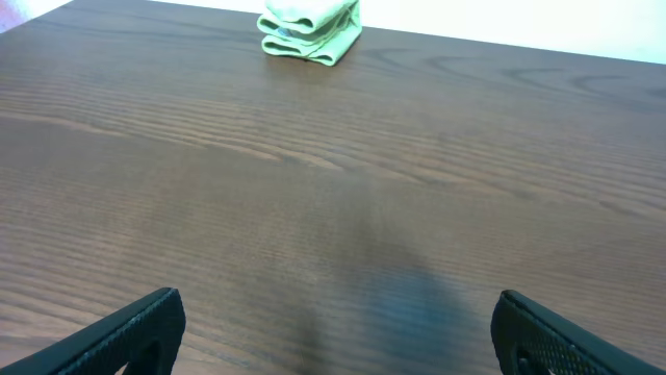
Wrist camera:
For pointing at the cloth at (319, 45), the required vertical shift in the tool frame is up.
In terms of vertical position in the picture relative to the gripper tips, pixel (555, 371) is further down.
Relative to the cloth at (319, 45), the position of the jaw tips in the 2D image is lower.
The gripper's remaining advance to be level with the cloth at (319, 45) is 42.2 cm.
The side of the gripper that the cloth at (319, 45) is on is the left.
